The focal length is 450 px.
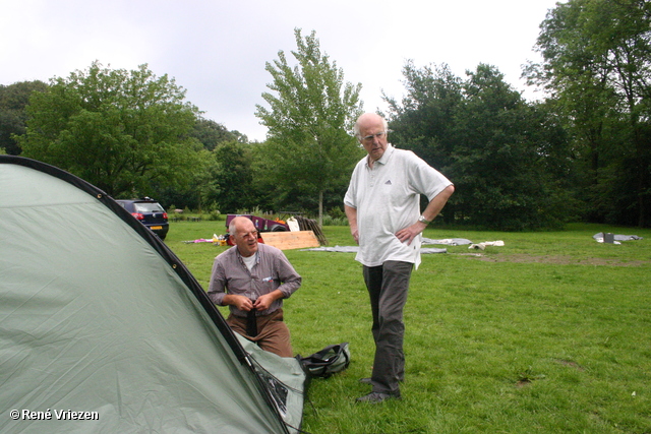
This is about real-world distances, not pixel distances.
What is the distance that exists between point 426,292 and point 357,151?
1450cm

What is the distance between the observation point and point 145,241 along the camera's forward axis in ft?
8.64

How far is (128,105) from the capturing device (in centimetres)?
2323

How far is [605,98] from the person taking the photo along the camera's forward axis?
2155 cm

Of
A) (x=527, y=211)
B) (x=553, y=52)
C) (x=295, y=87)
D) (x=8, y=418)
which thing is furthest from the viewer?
(x=553, y=52)

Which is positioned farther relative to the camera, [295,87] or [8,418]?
[295,87]

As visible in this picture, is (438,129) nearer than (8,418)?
No

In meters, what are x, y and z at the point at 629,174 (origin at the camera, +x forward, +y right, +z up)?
(25.28, 17.15, 2.41)

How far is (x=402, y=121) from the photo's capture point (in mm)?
26625

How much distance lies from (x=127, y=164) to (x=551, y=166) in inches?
905

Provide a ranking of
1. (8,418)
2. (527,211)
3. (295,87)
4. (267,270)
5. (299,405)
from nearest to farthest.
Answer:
1. (8,418)
2. (299,405)
3. (267,270)
4. (295,87)
5. (527,211)

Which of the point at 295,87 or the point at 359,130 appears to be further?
the point at 295,87

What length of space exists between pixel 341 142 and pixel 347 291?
1335 cm

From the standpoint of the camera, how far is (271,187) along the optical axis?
136 feet

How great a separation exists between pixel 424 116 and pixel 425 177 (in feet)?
80.3

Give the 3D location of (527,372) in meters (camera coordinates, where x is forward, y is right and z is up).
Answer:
(3.57, 1.61, -1.24)

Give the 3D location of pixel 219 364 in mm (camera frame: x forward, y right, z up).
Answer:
(2547, -605, -839)

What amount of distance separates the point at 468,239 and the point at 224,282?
1476 centimetres

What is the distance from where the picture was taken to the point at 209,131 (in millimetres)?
63688

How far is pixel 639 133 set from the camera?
24312 mm

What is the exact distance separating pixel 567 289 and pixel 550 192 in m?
19.7

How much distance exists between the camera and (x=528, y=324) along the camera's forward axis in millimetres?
4973

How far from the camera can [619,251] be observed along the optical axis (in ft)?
39.8
